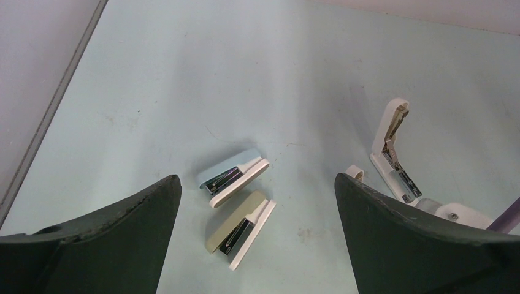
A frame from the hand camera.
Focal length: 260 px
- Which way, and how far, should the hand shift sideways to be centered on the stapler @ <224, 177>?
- 0.05 m to the left
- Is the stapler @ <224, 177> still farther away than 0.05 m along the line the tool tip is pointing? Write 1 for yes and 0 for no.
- 1
